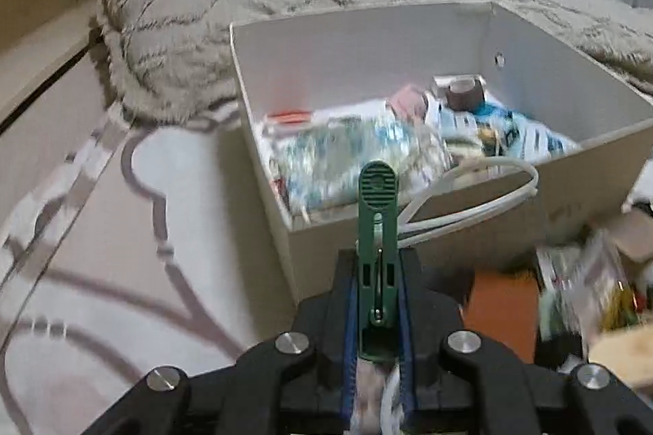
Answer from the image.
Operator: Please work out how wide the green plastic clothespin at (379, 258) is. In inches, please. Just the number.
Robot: 0.4
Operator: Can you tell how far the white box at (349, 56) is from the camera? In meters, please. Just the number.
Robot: 0.434
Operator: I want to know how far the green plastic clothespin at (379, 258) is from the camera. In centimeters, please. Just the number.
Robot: 11.6
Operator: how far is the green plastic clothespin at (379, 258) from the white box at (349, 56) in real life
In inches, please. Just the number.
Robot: 13.6
